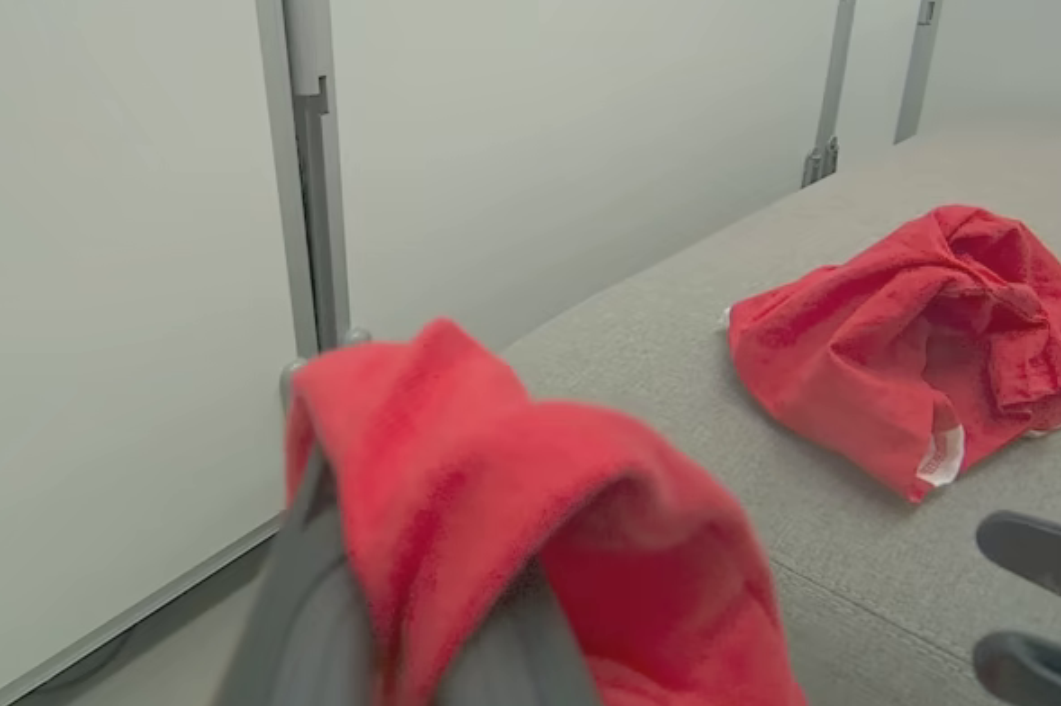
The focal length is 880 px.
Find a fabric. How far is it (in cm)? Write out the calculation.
Position in the image: (906, 353)
Opposite edges: (868, 250), (970, 466)
Span in pixels = √((970 − 868)² + (466 − 250)²) = 239 px
True span ≈ 12.4 cm
Distance = focal length × true span / span in pixels = 880 × 12.4 / 239 = 45.7 cm
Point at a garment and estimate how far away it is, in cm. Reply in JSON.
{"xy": [490, 479], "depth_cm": 7.7}
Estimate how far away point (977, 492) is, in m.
0.441
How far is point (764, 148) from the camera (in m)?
1.375
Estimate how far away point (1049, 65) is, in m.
1.216
